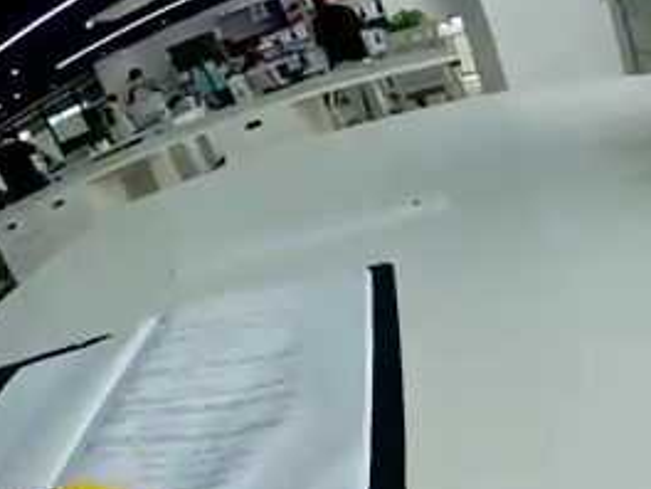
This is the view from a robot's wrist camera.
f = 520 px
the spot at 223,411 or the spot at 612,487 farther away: spot at 223,411
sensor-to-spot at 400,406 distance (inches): 10
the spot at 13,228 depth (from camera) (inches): 102
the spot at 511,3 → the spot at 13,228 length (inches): 117
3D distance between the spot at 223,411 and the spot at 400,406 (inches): 4
